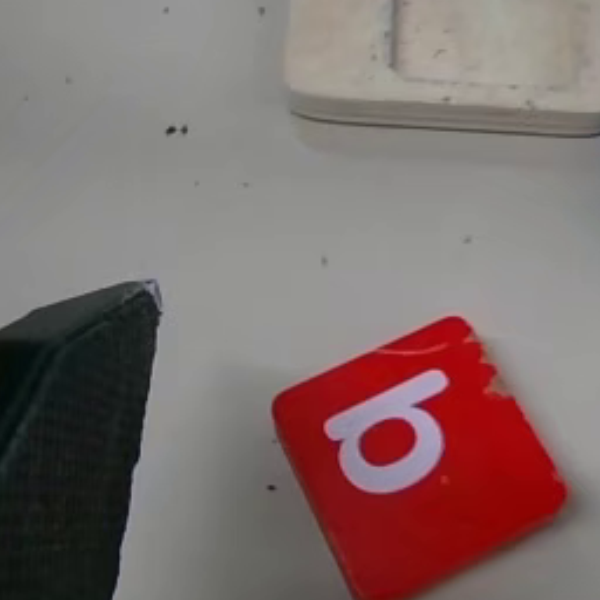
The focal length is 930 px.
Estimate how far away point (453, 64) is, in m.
0.157
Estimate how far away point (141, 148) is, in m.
0.147
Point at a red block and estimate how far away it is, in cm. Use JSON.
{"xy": [427, 472], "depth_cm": 11.8}
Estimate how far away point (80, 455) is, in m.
0.077
